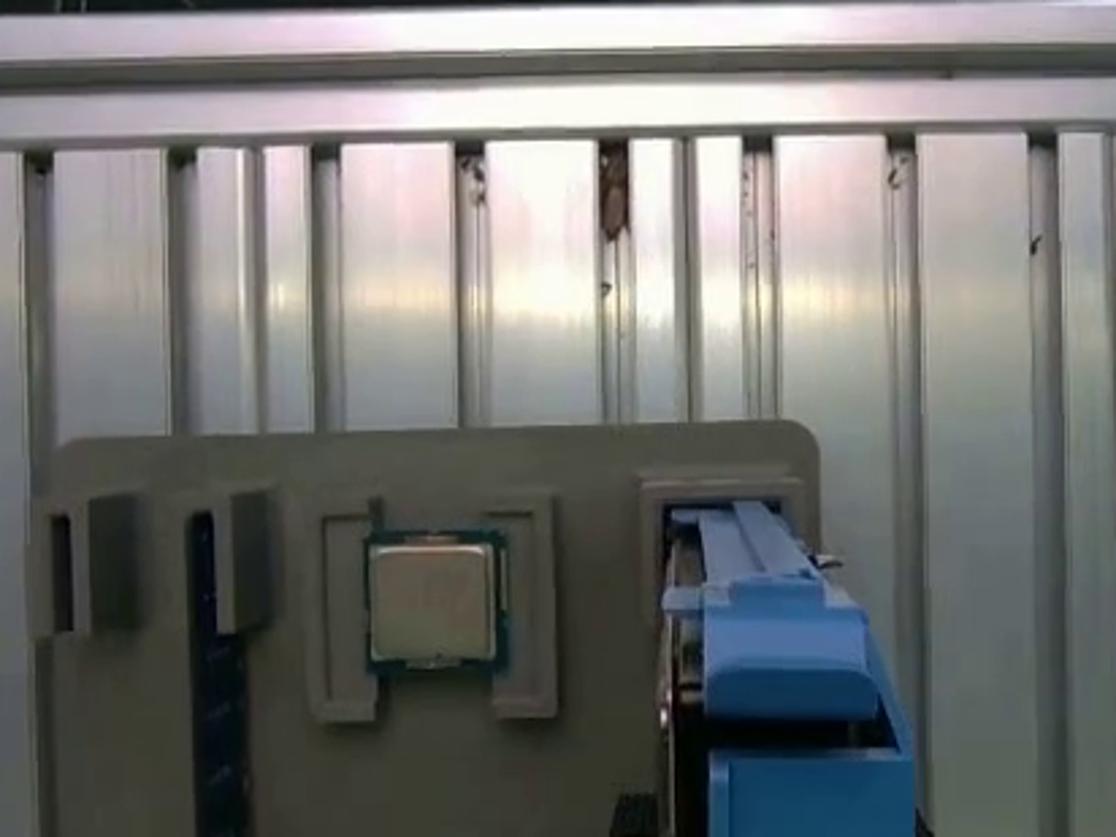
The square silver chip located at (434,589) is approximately 3.3 centimeters in width.
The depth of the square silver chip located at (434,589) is 27.7 centimeters.
